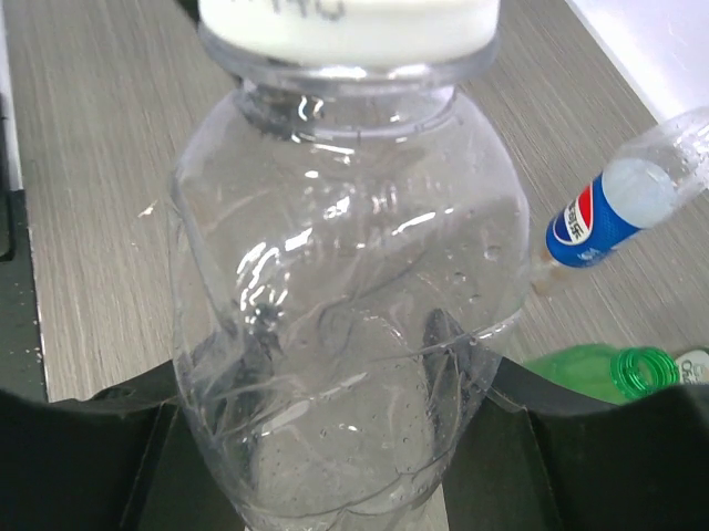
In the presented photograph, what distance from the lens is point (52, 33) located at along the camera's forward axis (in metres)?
0.470

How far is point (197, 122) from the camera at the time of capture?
0.446m

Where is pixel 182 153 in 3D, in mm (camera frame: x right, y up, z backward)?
(-173, 111, -428)

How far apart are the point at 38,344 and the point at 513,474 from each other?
15.52 inches

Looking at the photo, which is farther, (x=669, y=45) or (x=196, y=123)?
(x=669, y=45)

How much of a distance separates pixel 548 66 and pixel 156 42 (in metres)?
0.476

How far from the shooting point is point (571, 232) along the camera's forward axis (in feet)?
1.091

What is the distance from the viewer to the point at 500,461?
0.226 feet

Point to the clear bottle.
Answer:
(343, 277)

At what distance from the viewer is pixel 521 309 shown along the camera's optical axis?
1.342ft

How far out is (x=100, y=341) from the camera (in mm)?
350

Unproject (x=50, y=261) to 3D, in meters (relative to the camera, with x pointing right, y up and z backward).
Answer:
(-0.264, 0.003, -0.370)

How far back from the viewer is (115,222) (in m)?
0.392

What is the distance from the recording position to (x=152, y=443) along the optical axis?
0.063 m

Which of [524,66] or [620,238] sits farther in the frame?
[524,66]

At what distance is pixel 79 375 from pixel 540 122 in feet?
1.751

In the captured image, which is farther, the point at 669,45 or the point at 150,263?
the point at 669,45

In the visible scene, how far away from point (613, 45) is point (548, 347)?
458 mm
